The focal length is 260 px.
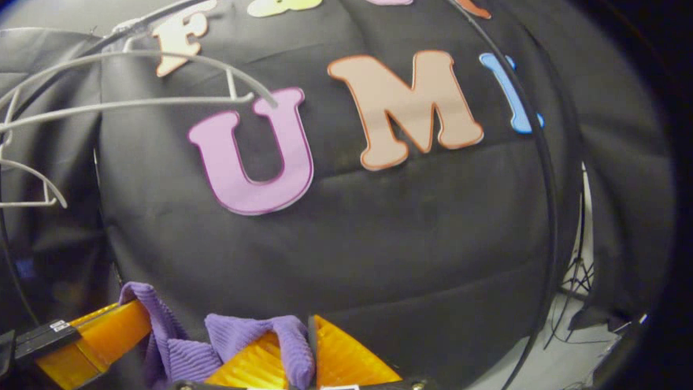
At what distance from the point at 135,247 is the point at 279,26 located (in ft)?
2.505

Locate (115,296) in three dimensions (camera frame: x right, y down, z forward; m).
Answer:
(-0.541, 0.271, 0.361)

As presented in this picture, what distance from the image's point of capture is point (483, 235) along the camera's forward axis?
21.31 inches

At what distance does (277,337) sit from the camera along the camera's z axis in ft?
0.340

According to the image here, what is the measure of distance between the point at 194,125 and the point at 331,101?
0.337 meters

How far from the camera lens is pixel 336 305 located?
1.649 feet

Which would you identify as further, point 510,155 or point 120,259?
point 510,155

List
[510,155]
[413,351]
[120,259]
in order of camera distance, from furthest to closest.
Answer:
[510,155] > [413,351] > [120,259]

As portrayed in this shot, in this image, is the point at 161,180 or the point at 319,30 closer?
the point at 161,180

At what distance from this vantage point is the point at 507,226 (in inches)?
21.49

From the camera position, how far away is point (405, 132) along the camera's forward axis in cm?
54.4

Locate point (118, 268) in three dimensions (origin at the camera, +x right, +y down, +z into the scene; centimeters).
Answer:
(-53.3, 19.1, 38.9)

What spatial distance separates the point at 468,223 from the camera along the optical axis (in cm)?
54.3

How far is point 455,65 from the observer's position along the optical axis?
1.849ft

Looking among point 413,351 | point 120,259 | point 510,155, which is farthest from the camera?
point 510,155

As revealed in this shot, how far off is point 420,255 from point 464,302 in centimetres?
18.8

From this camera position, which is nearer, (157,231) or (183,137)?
(157,231)

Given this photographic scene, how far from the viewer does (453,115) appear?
1.826ft

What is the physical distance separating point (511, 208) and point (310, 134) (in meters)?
0.538

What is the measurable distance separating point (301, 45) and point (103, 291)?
0.867m

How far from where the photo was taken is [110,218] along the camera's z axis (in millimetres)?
428

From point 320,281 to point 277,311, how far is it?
0.419ft

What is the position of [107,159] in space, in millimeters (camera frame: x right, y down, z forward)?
(-635, -132, 448)
